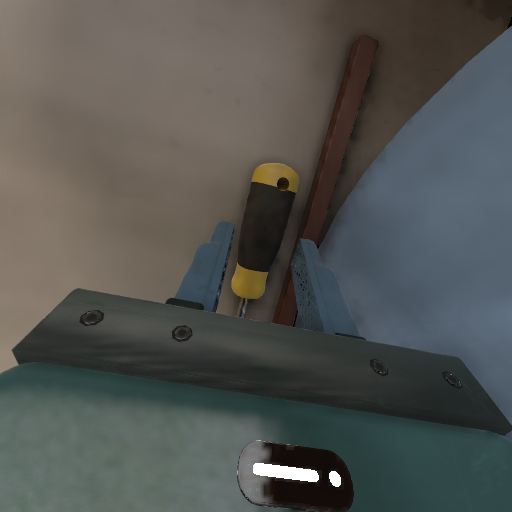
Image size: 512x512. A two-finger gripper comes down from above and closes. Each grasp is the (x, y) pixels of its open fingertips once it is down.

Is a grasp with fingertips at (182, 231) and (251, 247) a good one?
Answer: No

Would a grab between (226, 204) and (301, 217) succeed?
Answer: Yes

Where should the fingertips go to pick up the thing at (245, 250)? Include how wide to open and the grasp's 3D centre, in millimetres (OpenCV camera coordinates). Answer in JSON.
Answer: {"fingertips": [[225, 225], [291, 239]], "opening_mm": 54, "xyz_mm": [3, -18, 192]}

